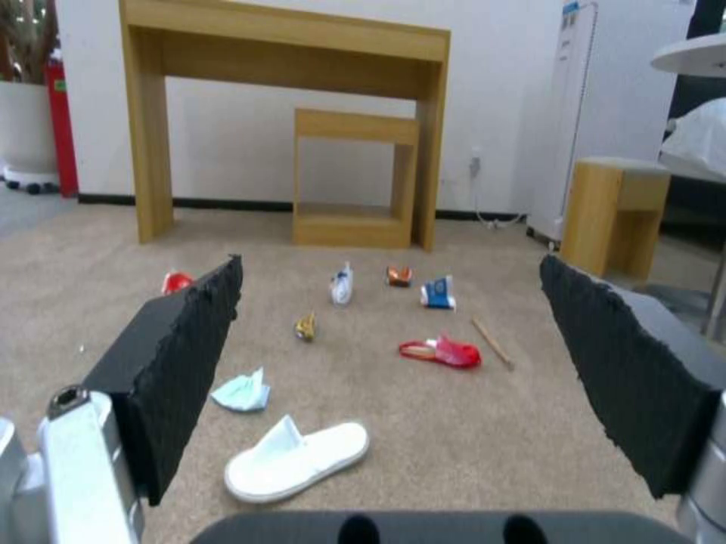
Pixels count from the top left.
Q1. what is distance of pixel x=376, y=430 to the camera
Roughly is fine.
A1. About 75 centimetres.

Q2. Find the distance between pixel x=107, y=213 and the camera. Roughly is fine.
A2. About 191 centimetres.

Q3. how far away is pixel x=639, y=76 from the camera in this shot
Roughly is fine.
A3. About 184 centimetres.

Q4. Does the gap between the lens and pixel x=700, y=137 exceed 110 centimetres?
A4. Yes.

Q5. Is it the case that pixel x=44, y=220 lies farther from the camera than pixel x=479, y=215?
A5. No.

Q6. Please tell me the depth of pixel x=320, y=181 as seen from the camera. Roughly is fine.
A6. About 224 centimetres.

